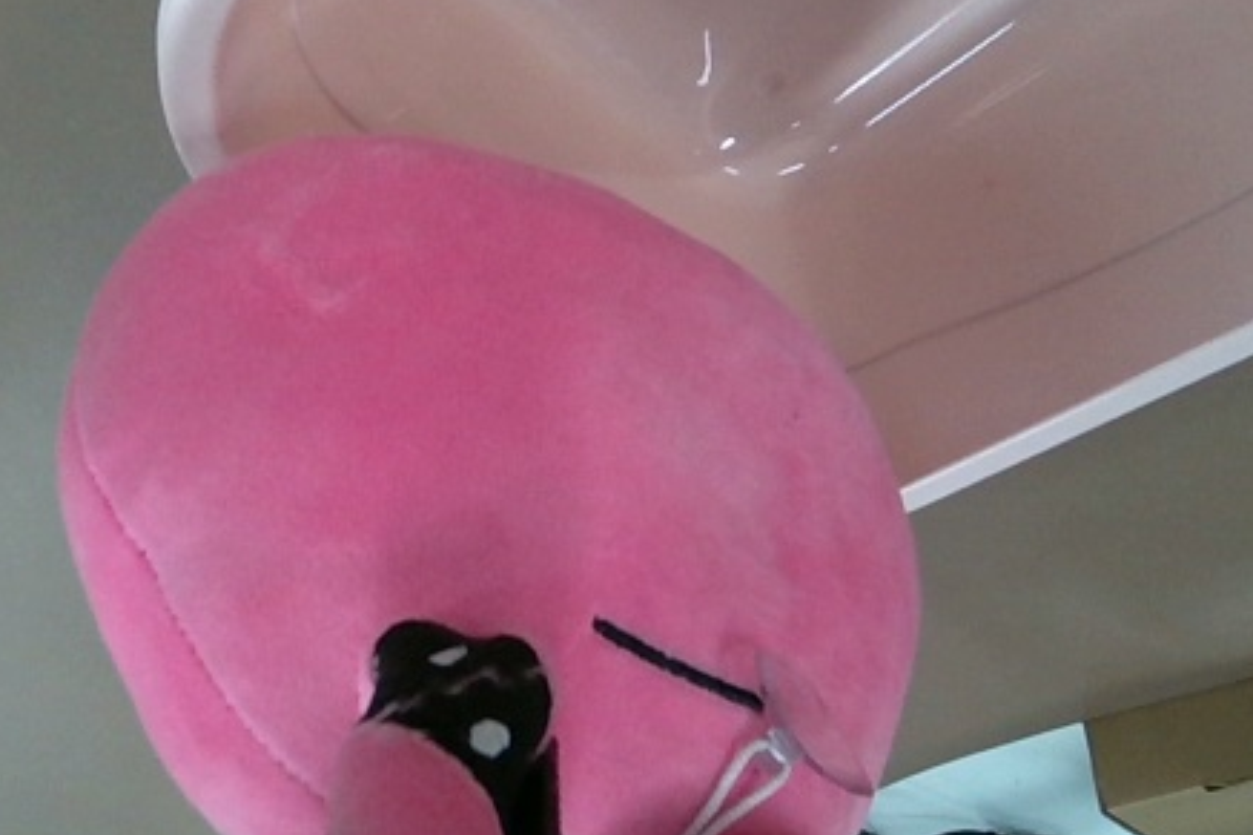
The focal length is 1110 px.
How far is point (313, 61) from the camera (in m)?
0.272
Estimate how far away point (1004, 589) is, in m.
0.596
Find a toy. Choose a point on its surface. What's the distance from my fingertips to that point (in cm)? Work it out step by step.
Where the fingertips would meet: pixel (458, 793), depth ≈ 16.4 cm
Toy: pixel (394, 383), depth ≈ 18.6 cm
Forward = object depth - fingertip depth = 18.6 - 16.4 = 2.2 cm
Right of the fingertips ≈ -1.2 cm
Down from the fingertips ≈ -6.1 cm
Distance = √(forward² + right² + down²) = √(2.2² + (-1.2)² + (-6.1)²) = 6.6 cm
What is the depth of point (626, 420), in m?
0.191
